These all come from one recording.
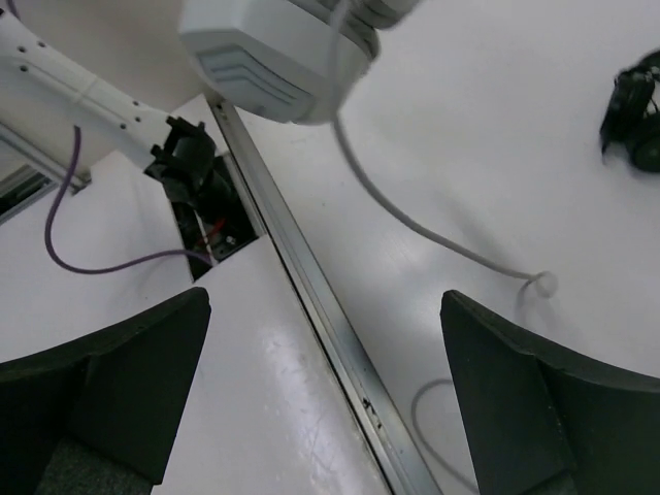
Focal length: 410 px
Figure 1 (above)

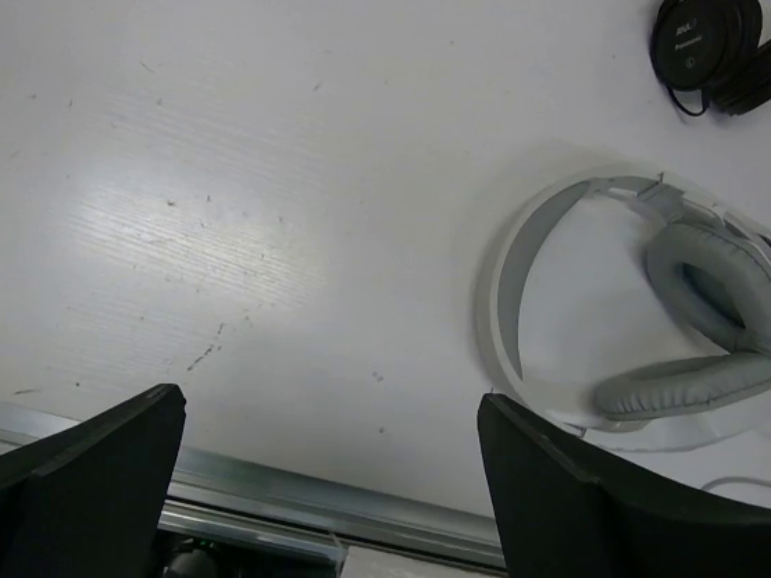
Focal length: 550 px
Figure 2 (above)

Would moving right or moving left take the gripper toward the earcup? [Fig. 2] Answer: right
